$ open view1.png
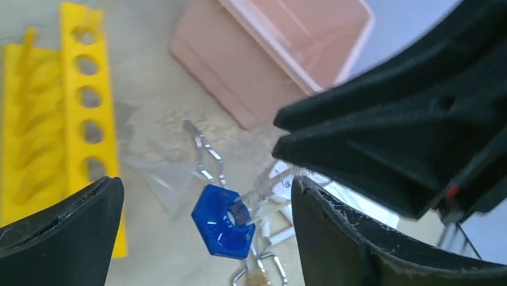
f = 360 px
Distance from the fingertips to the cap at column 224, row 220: 11 centimeters.
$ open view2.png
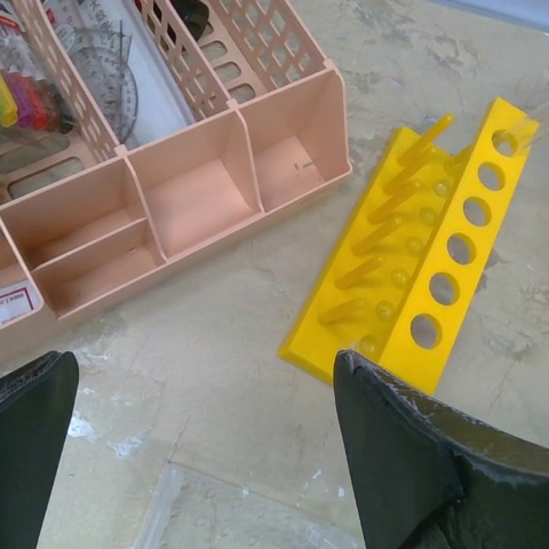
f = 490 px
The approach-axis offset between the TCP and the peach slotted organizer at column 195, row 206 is 20 centimeters.
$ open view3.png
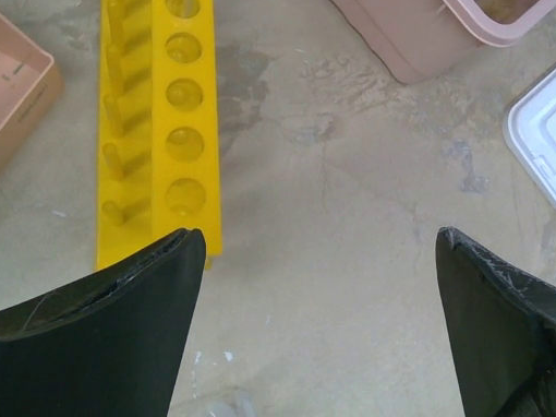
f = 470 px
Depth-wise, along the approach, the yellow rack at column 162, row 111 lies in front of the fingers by 13 centimeters.
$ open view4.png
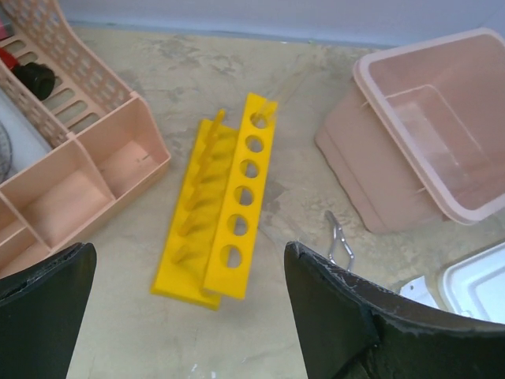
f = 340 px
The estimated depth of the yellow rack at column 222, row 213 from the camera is 32 centimeters.
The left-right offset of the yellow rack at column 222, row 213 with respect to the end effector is 2 centimeters right.
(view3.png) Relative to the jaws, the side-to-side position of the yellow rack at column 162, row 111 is 10 centimeters left.
